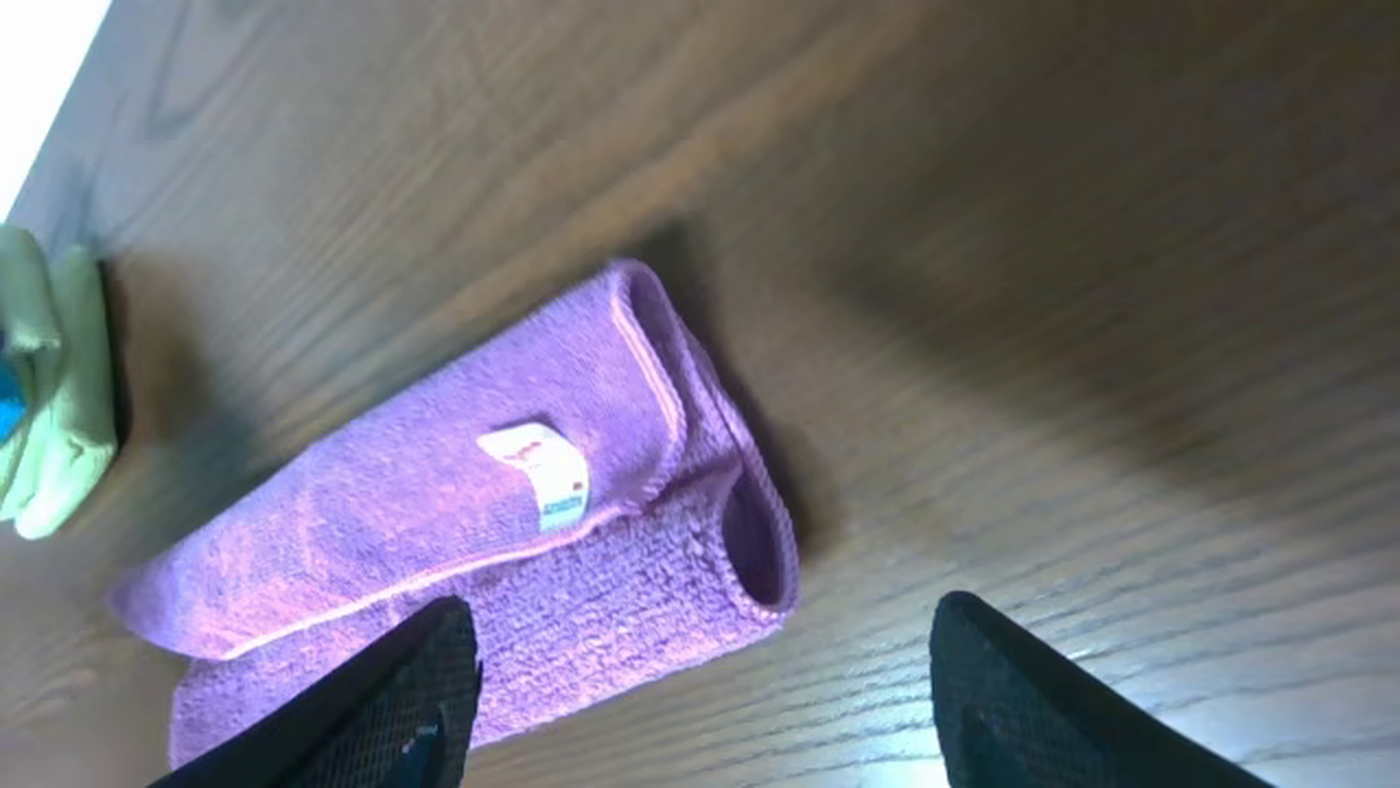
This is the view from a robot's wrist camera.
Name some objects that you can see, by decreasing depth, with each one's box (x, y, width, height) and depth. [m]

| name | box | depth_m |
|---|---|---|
| green folded cloth | [0, 225, 116, 313] | 0.379 |
| purple folded cloth | [112, 260, 686, 506] | 0.155 |

